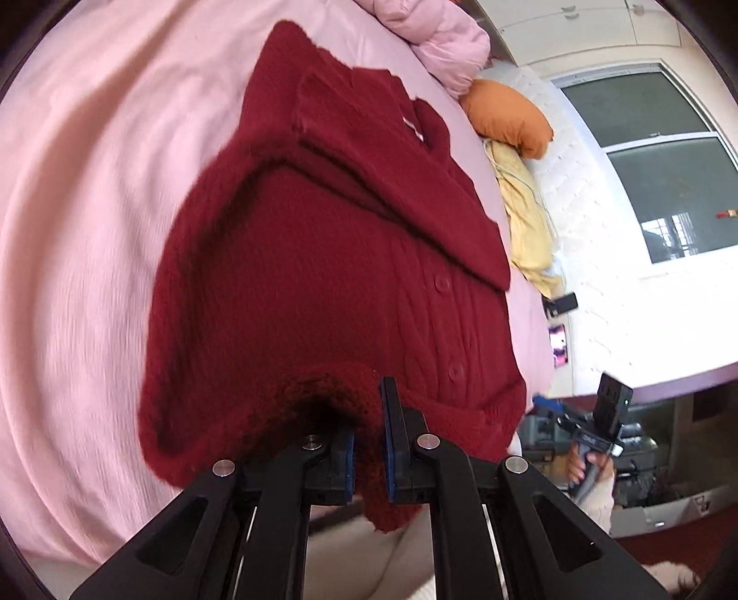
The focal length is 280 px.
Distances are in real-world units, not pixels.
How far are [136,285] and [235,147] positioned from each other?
0.095 metres

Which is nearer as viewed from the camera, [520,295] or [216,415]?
[216,415]

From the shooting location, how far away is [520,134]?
0.740 metres

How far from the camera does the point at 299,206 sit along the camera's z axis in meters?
0.171

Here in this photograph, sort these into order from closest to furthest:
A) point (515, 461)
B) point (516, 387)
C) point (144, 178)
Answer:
1. point (515, 461)
2. point (144, 178)
3. point (516, 387)

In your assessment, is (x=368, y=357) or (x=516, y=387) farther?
(x=516, y=387)

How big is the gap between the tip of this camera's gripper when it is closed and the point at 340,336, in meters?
0.060

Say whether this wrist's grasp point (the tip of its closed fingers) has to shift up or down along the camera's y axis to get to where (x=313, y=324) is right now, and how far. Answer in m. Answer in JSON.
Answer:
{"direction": "up", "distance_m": 0.029}

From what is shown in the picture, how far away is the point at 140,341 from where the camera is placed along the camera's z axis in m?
0.093

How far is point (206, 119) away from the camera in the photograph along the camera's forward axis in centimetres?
12.8

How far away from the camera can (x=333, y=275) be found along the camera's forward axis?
7.41 inches

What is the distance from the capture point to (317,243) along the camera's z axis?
0.180 m

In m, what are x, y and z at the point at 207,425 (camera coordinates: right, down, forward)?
(-0.073, 0.050, 0.107)

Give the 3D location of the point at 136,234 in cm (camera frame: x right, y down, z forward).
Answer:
(-10.8, -3.7, 9.6)

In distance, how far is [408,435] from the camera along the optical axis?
0.080 metres

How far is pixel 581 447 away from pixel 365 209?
1.500 feet

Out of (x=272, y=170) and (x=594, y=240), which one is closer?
(x=272, y=170)

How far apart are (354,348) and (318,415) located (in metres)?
0.098

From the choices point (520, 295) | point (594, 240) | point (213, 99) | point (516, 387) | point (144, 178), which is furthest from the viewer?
point (594, 240)

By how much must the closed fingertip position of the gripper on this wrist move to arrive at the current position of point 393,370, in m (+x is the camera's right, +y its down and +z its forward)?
(0.019, 0.008, 0.087)

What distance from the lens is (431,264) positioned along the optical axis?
0.988 feet

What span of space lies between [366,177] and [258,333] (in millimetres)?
151

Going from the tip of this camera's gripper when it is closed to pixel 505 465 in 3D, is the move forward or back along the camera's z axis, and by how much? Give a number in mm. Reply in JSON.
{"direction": "back", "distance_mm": 68}

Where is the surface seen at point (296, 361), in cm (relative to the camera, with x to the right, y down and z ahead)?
(-4.0, 2.5, 15.2)

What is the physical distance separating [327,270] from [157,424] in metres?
0.137

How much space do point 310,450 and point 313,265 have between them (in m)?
0.124

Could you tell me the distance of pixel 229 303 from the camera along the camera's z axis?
0.127m
